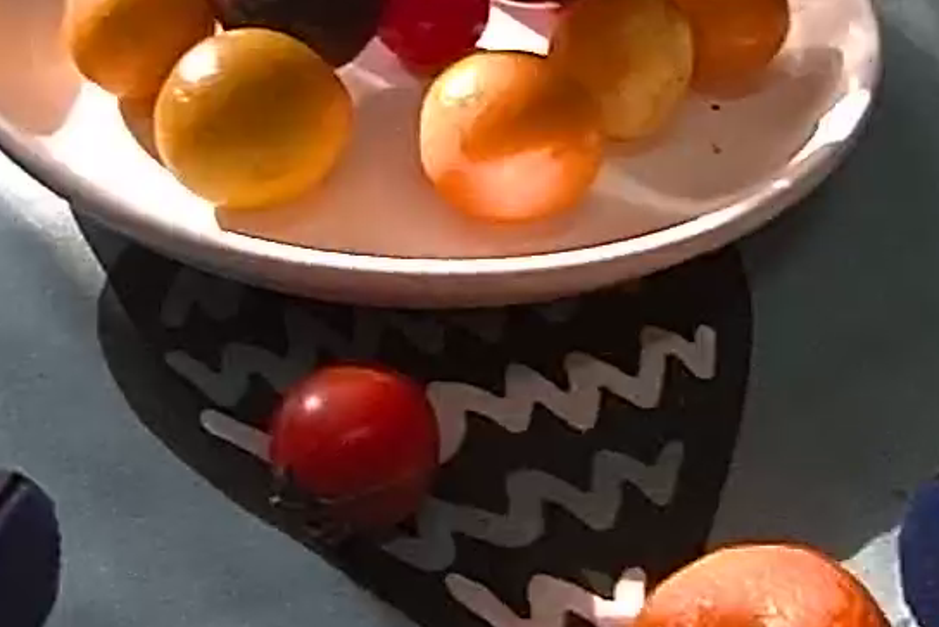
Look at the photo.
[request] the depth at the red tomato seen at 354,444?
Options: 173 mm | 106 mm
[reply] 173 mm
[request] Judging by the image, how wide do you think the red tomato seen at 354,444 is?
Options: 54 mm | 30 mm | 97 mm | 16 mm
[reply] 30 mm
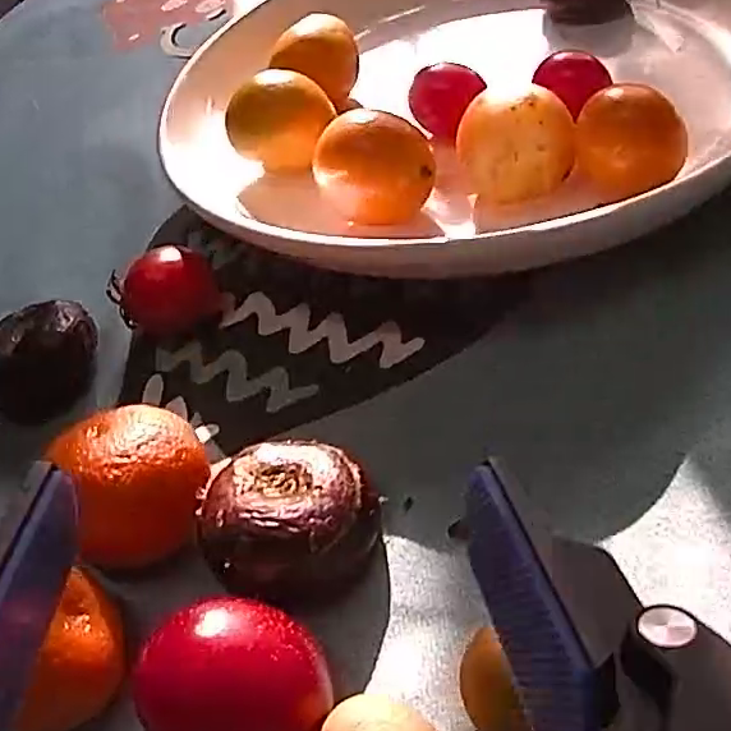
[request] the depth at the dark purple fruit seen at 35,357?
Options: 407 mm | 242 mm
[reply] 242 mm
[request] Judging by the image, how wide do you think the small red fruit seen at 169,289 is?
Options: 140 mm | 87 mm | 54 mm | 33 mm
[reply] 33 mm
